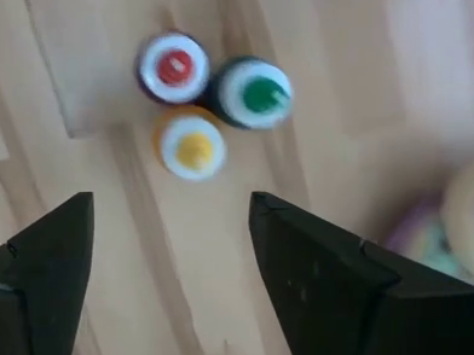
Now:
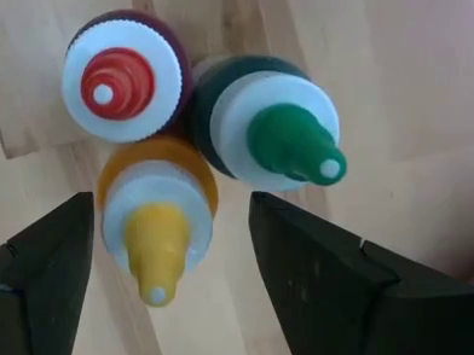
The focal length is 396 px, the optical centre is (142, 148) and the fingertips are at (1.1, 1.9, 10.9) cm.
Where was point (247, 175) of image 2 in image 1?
[246, 119]
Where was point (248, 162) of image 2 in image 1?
[245, 112]
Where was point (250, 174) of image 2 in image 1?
[247, 115]
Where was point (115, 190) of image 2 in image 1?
[162, 142]
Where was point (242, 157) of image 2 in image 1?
[242, 106]
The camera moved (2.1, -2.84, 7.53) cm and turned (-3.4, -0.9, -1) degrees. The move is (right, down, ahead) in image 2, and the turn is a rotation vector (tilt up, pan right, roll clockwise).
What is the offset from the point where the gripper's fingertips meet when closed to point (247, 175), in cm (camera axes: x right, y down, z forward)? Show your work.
Same point in image 1: (246, 119)
Lens distortion: small
Corrected for the turn = (246, 119) rotated by (3.4, 0.9, 1) degrees = (254, 97)
Parallax in y = 97 - 175 = -78 px
Pixels from centre = 97 - 148 = -51 px
Depth = (focal length * move down - pixels from centre * move ahead) / parallax = (396 * (-2.84) - (-51) * 7.53) / (-78) = (-1124.64 - (-384.03)) / (-78) = -740.61 / (-78) = 9.5 cm
Right of the camera = (x - centre x) * depth / focal length = (247 - 142) * 9.5 / 396 = 2.5 cm
Down from the camera = (y - centre y) * depth / focal length = (175 - 148) * 9.5 / 396 = 0.6 cm
Offset = (right, down, depth) - fingertips = (2.5, 0.6, 9.5) - (1.1, 1.9, 10.9) = (1.4, -1.3, -1.4) cm
If I closed now, would that point be between the fingertips? maybe
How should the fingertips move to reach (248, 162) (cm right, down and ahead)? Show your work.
Same point in image 1: (245, 112)
Lens distortion: small
Corrected for the turn = (245, 112) rotated by (3.4, 0.9, 1) degrees = (253, 90)
Parallax in y = 90 - 162 = -72 px
Pixels from centre = 90 - 148 = -58 px
Depth = (focal length * move down - pixels from centre * move ahead) / parallax = (396 * (-2.84) - (-58) * 7.53) / (-72) = (-1124.64 - (-436.74)) / (-72) = -687.9 / (-72) = 9.6 cm
Right of the camera = (x - centre x) * depth / focal length = (248 - 142) * 9.6 / 396 = 2.6 cm
Down from the camera = (y - centre y) * depth / focal length = (162 - 148) * 9.6 / 396 = 0.3 cm
Offset = (right, down, depth) - fingertips = (2.6, 0.3, 9.6) - (1.1, 1.9, 10.9) = (1.5, -1.6, -1.3) cm
If I closed now, would that point be between the fingertips? no
